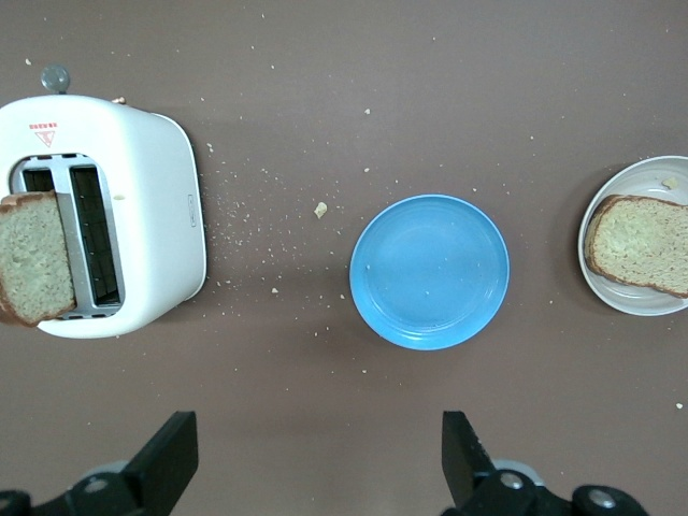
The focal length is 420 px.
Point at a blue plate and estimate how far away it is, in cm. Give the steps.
Pixel: (428, 274)
Endpoints: (373, 328), (485, 216)
Span in the image = sqrt((485 - 373)**2 + (328 - 216)**2) = 158 px
Real span ~ 19.7 cm
Depth = focal length * real span / span in the image = 420 * 19.7 / 158 = 52.4 cm
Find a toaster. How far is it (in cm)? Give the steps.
Pixel: (118, 166)
Endpoints: (88, 97), (116, 334)
Span in the image = sqrt((116 - 88)**2 + (334 - 97)**2) = 239 px
Real span ~ 21.2 cm
Depth = focal length * real span / span in the image = 420 * 21.2 / 239 = 37.3 cm
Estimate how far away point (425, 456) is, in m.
0.59
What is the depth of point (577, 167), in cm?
51.0
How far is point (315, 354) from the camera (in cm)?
56.2
